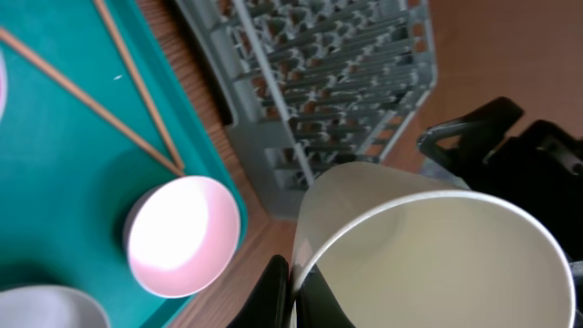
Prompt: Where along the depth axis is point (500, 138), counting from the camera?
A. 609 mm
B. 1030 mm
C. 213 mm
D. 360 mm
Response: C. 213 mm

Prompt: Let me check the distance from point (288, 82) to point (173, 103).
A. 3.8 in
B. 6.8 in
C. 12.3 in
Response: B. 6.8 in

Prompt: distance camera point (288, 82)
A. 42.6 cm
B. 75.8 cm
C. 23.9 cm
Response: A. 42.6 cm

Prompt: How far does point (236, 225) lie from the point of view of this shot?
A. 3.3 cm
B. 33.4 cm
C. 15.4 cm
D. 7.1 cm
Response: B. 33.4 cm

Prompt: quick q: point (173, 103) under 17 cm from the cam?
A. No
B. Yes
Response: A. No

